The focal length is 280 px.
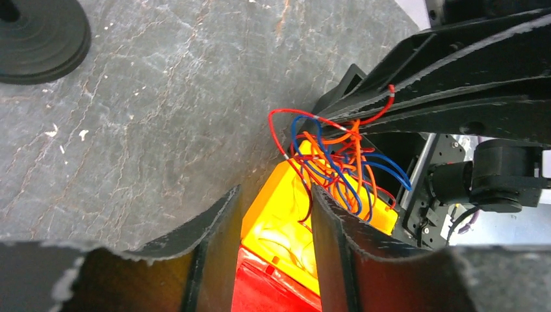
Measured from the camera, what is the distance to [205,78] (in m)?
0.334

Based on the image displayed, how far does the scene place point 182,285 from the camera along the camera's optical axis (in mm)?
55

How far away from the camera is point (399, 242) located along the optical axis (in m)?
0.079

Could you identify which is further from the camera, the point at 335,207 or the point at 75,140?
the point at 75,140

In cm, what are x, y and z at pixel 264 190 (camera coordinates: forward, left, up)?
(31.3, 1.8, -3.9)

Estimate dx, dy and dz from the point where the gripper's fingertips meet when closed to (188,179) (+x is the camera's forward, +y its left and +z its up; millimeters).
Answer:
(156, 97, -6)

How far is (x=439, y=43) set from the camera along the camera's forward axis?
0.488 feet

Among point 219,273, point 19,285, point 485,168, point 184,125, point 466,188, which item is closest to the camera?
point 19,285

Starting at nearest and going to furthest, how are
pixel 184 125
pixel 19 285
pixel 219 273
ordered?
pixel 19 285 < pixel 219 273 < pixel 184 125

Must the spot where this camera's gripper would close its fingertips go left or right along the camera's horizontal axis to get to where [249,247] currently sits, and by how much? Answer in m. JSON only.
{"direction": "left", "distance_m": 0.023}

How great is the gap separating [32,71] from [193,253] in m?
0.291

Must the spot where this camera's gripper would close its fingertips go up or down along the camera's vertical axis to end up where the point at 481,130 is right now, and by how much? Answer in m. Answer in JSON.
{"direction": "up", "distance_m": 0.031}

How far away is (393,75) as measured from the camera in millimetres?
154

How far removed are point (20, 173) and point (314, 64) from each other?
35.6cm

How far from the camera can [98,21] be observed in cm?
29.5

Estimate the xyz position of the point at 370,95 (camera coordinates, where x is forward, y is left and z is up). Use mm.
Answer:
(155, -50, 34)

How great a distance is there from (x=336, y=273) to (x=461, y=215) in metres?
0.494

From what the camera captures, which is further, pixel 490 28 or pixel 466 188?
pixel 466 188

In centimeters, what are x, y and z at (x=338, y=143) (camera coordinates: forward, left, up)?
(16.3, -3.4, 0.7)

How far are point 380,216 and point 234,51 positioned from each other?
269mm

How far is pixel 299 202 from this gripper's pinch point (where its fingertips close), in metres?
0.209

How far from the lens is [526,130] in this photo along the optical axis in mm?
116

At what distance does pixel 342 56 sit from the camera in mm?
431

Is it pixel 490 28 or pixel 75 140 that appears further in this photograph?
pixel 75 140

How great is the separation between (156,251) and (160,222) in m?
0.242

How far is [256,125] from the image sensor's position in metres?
0.351

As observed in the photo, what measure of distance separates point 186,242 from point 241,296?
0.853 ft
